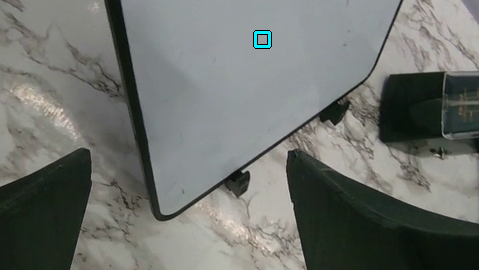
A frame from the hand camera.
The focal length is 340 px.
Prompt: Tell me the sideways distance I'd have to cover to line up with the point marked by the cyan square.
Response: 44 mm right.

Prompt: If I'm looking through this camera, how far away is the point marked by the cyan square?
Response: 215 mm.

